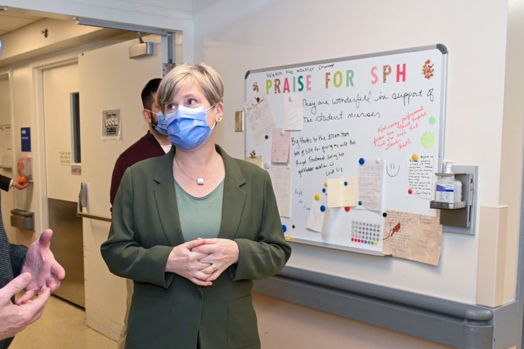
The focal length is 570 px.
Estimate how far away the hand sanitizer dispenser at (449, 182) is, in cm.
210.5
